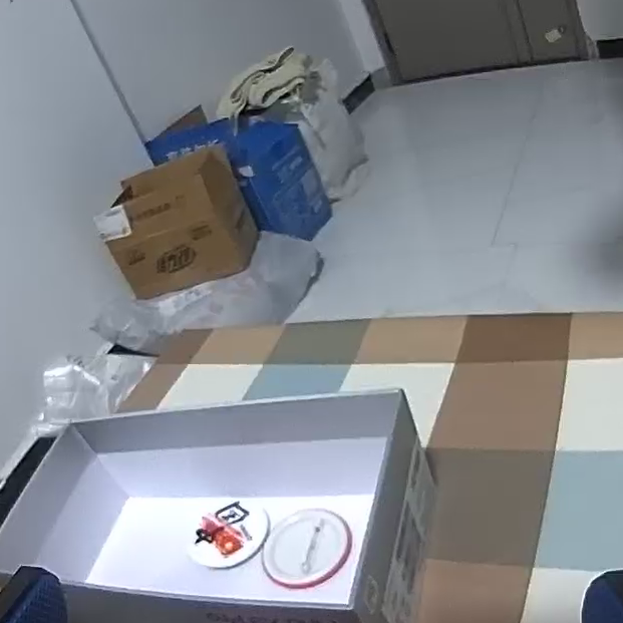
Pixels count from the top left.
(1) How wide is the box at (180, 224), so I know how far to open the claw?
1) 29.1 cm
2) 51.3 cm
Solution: 1
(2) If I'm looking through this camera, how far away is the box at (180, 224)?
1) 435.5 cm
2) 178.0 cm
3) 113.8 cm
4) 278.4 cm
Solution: 3
